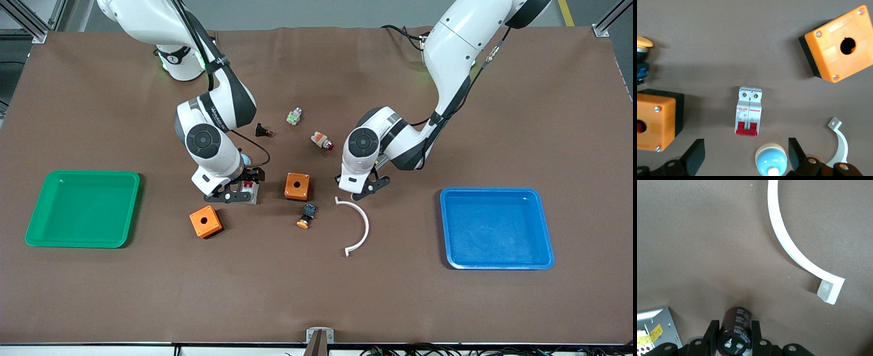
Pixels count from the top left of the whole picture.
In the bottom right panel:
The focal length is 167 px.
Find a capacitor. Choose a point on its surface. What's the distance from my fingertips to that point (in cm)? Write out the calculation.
Where the fingertips would meet: at (734, 336), depth ≈ 16.4 cm
Capacitor: at (735, 331), depth ≈ 13.4 cm
Forward = object depth − fingertip depth = 13.4 − 16.4 = -3.0 cm
Right of the fingertips ≈ 0.2 cm
Down from the fingertips ≈ -1.5 cm
Total distance = √(forward² + right² + down²) = √((-3.0)² + 0.2² + (-1.5)²) = 3.4 cm
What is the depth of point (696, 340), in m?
0.120
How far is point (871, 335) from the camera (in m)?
0.172
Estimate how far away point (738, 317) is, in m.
0.154
